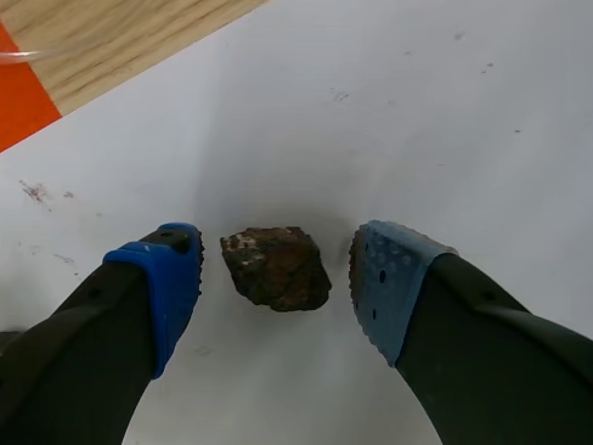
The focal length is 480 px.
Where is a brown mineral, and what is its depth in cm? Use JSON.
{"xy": [275, 268], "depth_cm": 11.4}
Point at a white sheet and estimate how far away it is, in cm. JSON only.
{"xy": [427, 91], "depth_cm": 10.5}
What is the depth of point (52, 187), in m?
0.12
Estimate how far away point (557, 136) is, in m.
0.11
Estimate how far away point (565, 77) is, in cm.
10.2
